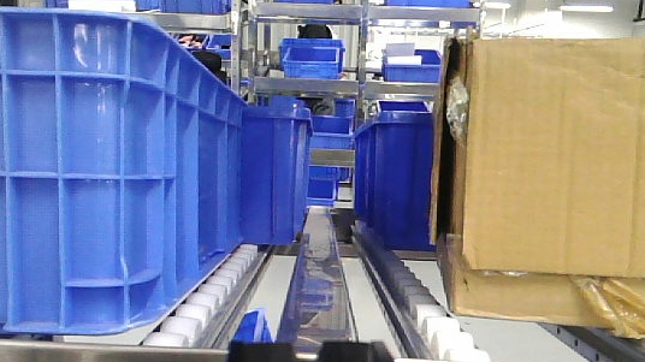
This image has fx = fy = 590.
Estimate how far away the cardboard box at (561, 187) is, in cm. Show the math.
Actual span ≈ 19.3 cm
Edge pixels: (561, 323), (563, 39)
Apparent span = √((563 - 561)² + (323 - 39)²) = 284 px
Distance = focal length · actual span / apparent span = 590 · 19.3 / 284 = 40.1 cm
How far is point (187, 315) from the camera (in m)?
0.39
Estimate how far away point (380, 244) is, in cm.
78.9
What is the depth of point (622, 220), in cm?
39.9
